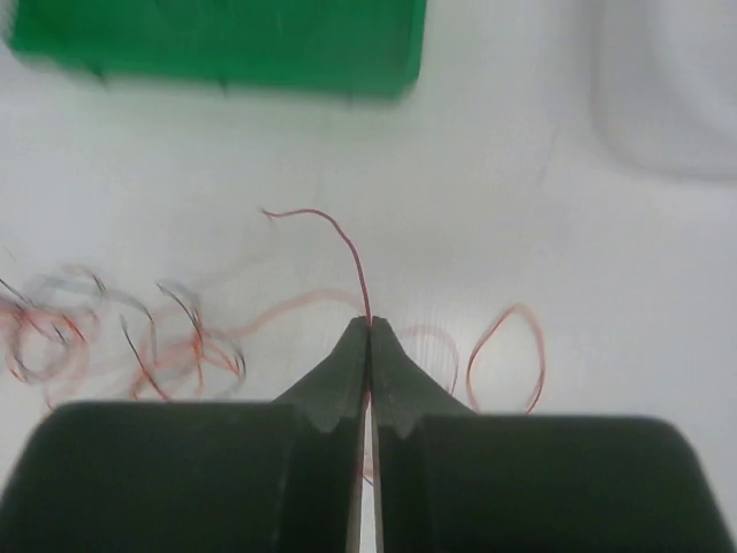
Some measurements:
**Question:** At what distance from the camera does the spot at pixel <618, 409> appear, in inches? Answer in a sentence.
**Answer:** The picture puts the spot at pixel <618, 409> at a depth of 16.0 inches.

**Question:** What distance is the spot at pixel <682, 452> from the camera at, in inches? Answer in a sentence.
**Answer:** In this image, the depth of the spot at pixel <682, 452> is roughly 1.3 inches.

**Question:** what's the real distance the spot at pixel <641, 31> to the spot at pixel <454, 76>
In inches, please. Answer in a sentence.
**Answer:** Between the spot at pixel <641, 31> and the spot at pixel <454, 76>, the distance is 6.1 inches.

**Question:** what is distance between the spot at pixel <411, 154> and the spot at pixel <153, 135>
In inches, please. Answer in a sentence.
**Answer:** The distance of the spot at pixel <411, 154> from the spot at pixel <153, 135> is about 9.9 inches.

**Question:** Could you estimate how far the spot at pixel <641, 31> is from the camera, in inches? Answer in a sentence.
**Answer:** The picture puts the spot at pixel <641, 31> at a depth of 13.5 inches.

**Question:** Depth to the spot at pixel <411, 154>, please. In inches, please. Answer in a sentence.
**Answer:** The estimated depth of the spot at pixel <411, 154> from the camera is 16.7 inches.

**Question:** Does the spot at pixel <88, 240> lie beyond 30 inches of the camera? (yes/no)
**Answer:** no

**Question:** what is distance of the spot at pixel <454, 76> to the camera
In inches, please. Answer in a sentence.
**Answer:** Looking through the camera, the spot at pixel <454, 76> is about 16.9 inches away.

